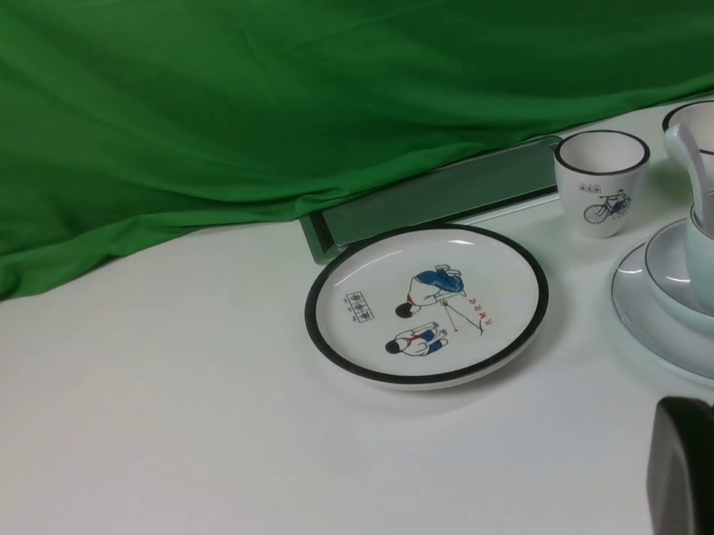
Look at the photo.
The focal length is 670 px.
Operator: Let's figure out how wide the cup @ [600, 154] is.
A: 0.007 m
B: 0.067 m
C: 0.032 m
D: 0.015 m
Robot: B
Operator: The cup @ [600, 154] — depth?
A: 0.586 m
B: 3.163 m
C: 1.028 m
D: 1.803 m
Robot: A
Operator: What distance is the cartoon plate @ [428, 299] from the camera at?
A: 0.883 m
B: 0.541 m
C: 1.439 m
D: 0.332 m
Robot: B
